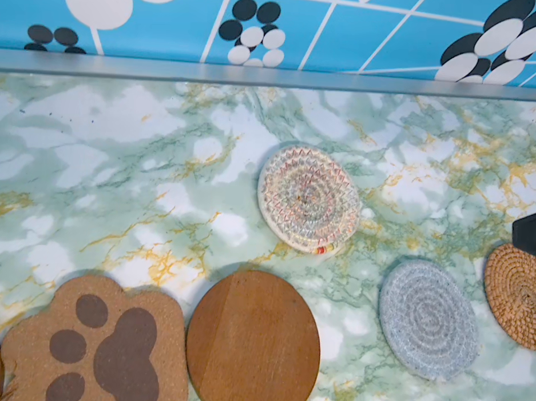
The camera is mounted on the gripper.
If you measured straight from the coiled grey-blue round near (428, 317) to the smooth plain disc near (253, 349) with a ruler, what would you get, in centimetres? Straight line: 17.7 centimetres.
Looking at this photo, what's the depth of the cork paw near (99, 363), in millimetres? The depth is 270 millimetres.
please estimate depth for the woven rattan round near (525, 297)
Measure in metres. It's roughly 0.410 metres from the lens.
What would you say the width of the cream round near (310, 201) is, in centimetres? Something like 10.5 centimetres.
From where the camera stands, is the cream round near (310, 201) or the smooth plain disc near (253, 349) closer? Looks like the smooth plain disc.
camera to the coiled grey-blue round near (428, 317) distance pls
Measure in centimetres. 36.3 centimetres from the camera.
